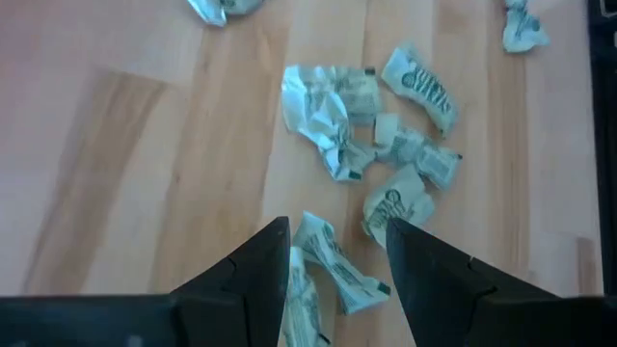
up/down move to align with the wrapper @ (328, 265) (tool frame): down: 3 centimeters
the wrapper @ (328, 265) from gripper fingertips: 4 centimeters
